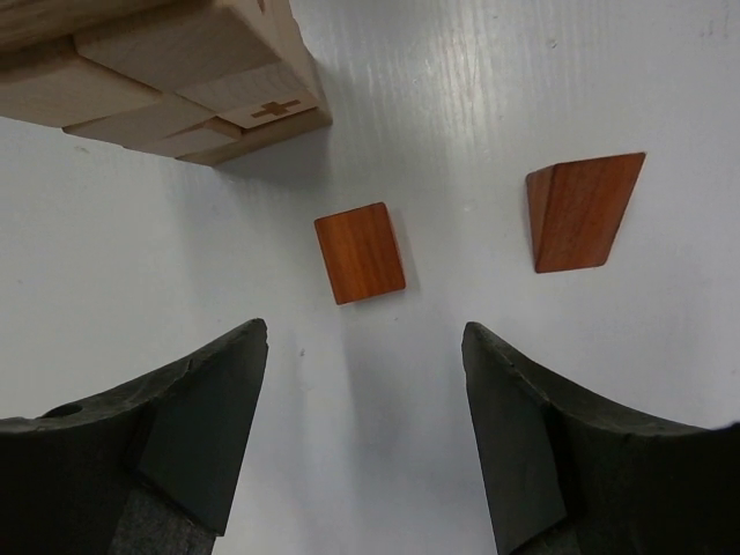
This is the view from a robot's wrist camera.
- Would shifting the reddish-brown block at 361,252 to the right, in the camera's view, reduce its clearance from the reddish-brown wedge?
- yes
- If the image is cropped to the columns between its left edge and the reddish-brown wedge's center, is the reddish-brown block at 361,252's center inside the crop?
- yes
